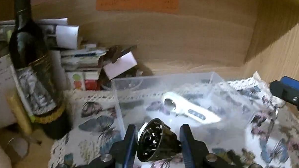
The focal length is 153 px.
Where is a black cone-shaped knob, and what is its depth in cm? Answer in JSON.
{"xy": [156, 144], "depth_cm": 10.9}
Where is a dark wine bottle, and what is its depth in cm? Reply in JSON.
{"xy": [33, 69], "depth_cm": 15.8}
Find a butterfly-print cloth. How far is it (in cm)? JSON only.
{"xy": [270, 149], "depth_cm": 26.0}
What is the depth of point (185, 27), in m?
0.392
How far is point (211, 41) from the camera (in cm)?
43.9
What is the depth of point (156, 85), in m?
0.342
